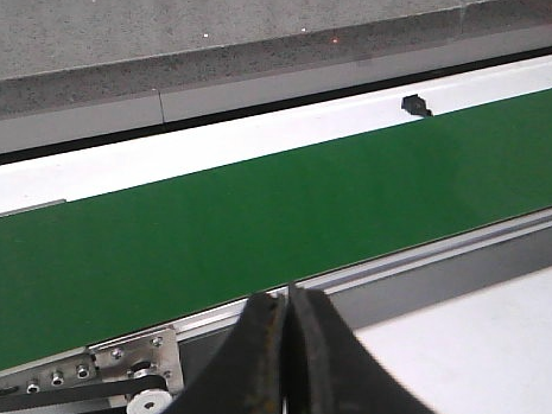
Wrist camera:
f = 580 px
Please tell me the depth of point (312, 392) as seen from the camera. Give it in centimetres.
7.7 centimetres.
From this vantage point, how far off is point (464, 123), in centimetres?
54.4 centimetres.
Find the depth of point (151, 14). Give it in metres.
0.706 metres.
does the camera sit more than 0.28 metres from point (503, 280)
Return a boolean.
True
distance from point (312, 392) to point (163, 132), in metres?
0.634 metres.
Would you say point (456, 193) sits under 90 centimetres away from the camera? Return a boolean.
True
